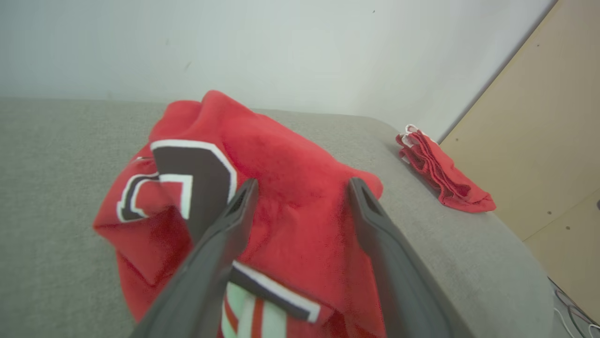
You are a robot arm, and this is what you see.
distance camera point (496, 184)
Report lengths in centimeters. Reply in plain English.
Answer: The camera is separated from point (496, 184) by 102.4 centimeters.
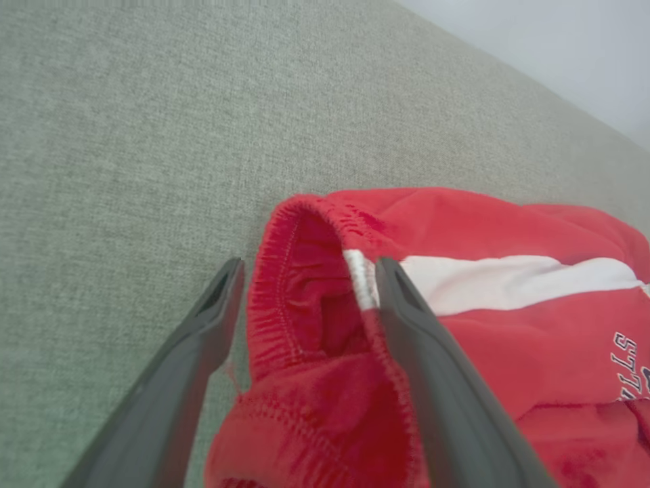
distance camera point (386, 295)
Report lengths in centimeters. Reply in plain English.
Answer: The camera is separated from point (386, 295) by 9.0 centimeters.
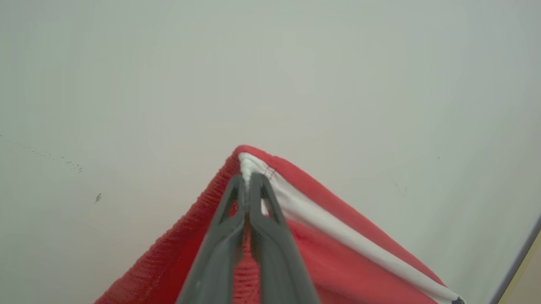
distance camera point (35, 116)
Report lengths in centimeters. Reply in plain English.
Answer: The camera is separated from point (35, 116) by 22.9 centimeters.
